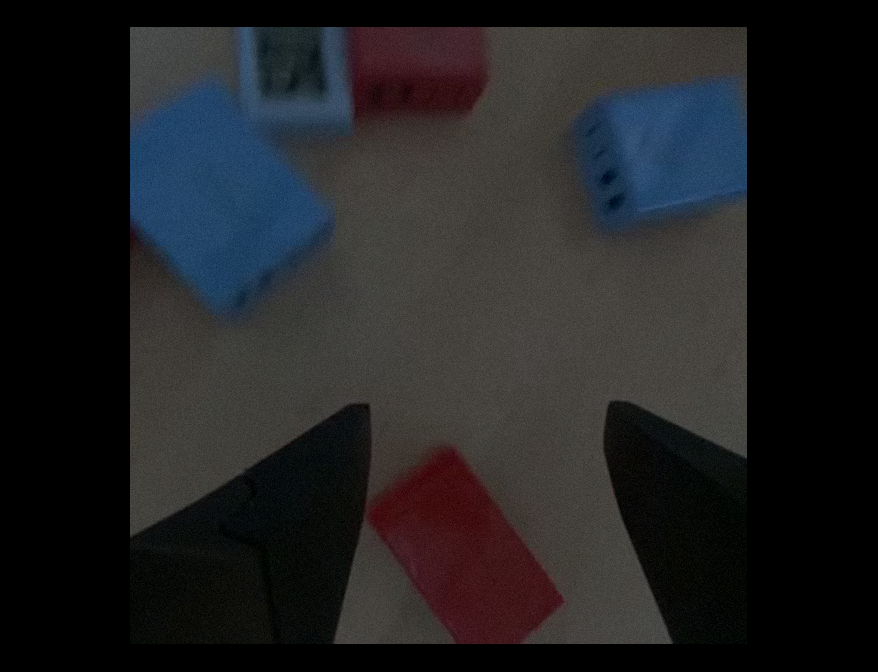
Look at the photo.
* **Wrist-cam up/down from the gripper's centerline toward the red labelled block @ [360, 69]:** Up.
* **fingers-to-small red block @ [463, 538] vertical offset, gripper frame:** 64 mm down.
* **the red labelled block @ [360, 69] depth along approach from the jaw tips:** 95 mm.
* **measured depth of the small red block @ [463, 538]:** 172 mm.
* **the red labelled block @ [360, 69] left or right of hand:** Left.
